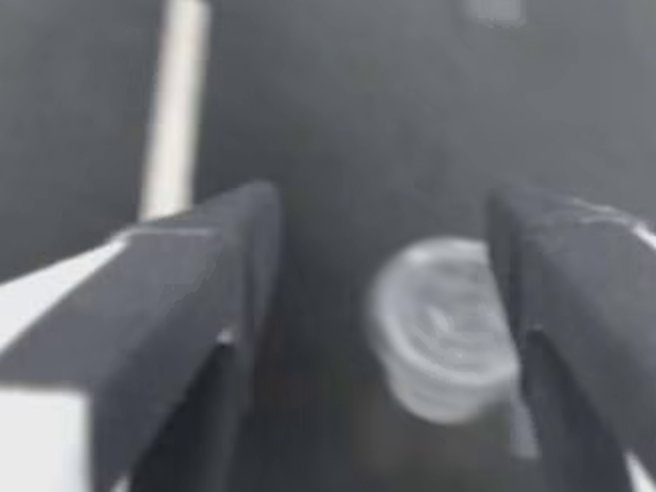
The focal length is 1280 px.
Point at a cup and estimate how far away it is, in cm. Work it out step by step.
Location: (449, 327)
Endpoints: (414, 244), (463, 423)
Apparent size = sqrt((463 - 414)^2 + (423 - 244)^2) = 186 px
Real size: about 4.8 cm
Distance = focal length * real size / apparent size = 1280 * 4.8 / 186 = 33.0 cm
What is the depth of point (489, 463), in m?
0.33
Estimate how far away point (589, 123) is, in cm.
40.6
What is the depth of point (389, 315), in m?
0.31
